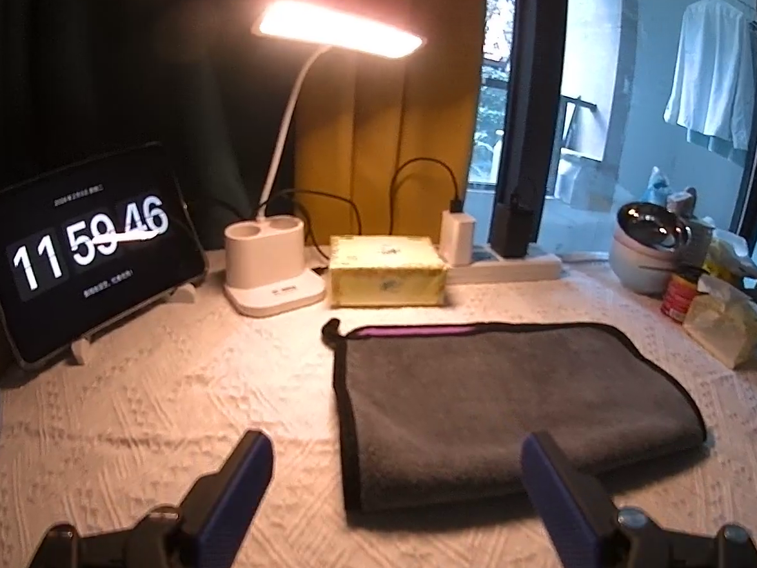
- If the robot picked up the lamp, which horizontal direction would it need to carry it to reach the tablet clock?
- Left
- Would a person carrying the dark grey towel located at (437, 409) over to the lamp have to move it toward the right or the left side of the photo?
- Left
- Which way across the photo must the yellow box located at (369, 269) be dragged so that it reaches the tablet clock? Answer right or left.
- Left
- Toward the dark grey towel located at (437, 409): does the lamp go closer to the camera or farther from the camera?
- Closer
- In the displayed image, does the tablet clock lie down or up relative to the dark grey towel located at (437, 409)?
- Up
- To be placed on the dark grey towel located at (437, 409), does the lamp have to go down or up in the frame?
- Down
